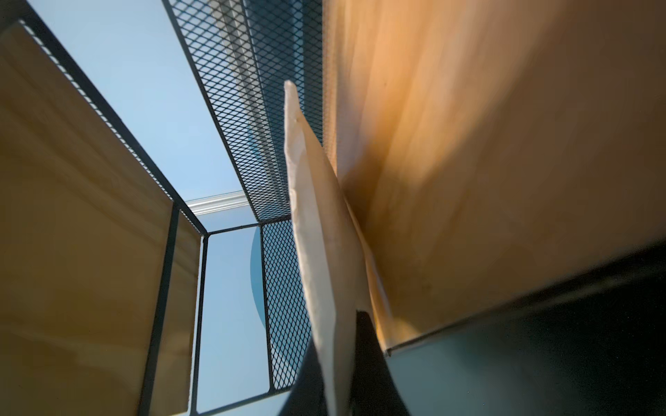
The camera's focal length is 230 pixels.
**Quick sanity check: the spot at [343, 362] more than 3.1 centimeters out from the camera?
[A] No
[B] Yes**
B

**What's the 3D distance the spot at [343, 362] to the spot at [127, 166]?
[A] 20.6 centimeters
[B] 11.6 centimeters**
A

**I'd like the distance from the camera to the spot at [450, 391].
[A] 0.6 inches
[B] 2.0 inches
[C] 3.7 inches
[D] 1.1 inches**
C

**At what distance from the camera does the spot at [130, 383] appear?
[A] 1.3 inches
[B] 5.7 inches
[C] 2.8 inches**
B

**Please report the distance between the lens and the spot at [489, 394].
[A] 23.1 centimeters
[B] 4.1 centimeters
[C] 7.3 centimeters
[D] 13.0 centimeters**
C

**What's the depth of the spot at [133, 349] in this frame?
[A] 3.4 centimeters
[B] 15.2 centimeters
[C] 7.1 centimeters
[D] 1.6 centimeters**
B

